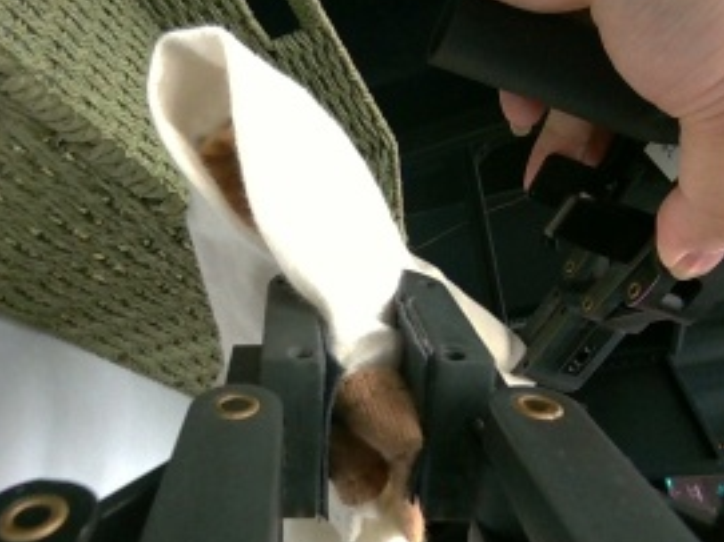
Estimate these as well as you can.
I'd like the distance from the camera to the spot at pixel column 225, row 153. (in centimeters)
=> 10.8 centimeters or so.
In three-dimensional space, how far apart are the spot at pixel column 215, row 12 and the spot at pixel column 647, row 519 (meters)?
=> 0.422 meters or so.
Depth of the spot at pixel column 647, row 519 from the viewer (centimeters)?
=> Around 5.7 centimeters.
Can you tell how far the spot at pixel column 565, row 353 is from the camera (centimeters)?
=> 22.0 centimeters, roughly.
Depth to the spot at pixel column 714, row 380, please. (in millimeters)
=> It's roughly 1823 millimeters from the lens.
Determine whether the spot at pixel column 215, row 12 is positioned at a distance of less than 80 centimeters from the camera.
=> yes
